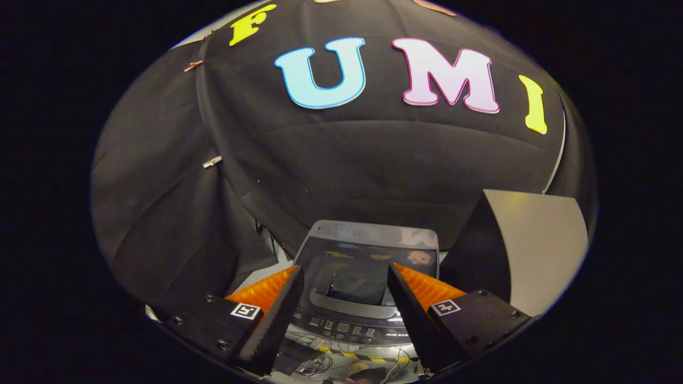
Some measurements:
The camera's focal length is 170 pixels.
Query: Which is closer to the camera if you compare the spot at (493, 198) and the spot at (426, 262)?
Result: spot at (493, 198)
Query: Which is closer to the camera if you compare the spot at (462, 193) and the spot at (357, 92)?
Result: spot at (357, 92)
Query: Which is closer to the camera if you compare the spot at (234, 103) and the spot at (487, 142)?
Result: spot at (487, 142)
Query: Would the spot at (359, 85) be more than 200 mm from the camera in this shot?
Result: yep
Query: What is the true 3D distance from the spot at (359, 85) to the spot at (357, 92) (millimeters)?
Result: 30
